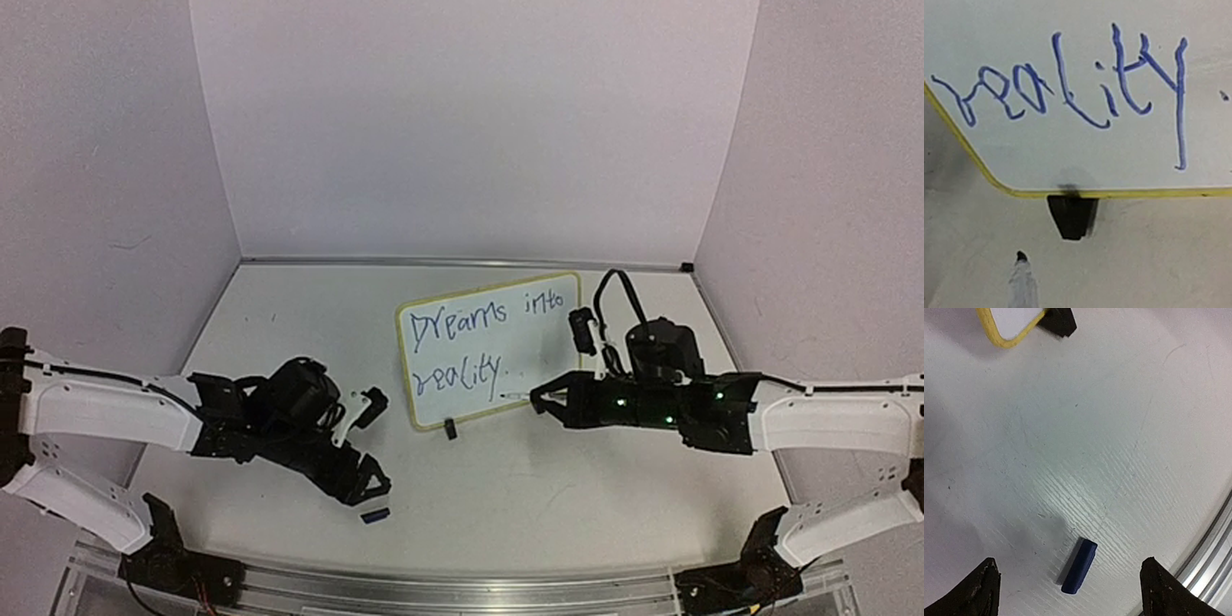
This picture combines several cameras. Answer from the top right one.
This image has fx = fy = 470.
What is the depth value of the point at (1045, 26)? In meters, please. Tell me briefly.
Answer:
The z-distance from the camera to the point at (1045, 26) is 0.204 meters.
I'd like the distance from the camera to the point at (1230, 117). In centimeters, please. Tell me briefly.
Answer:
The camera is separated from the point at (1230, 117) by 20.6 centimeters.
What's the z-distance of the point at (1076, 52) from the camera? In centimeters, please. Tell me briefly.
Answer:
Measured from the camera, the point at (1076, 52) is 21.0 centimeters away.
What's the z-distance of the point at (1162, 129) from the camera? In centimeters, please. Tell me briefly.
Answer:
The camera sees the point at (1162, 129) at a depth of 22.5 centimeters.
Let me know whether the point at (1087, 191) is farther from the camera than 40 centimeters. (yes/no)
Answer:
no
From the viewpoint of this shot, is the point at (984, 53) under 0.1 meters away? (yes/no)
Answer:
no
